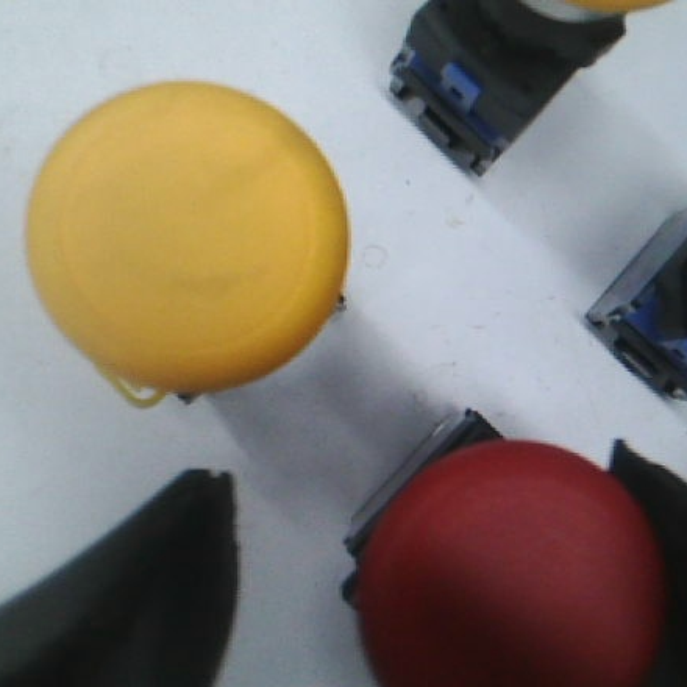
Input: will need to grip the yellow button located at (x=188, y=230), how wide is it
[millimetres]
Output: 37 millimetres, roughly.
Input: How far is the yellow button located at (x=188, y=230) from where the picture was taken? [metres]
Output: About 0.091 metres from the camera.
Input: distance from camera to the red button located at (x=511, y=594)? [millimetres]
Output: Estimated at 93 millimetres.
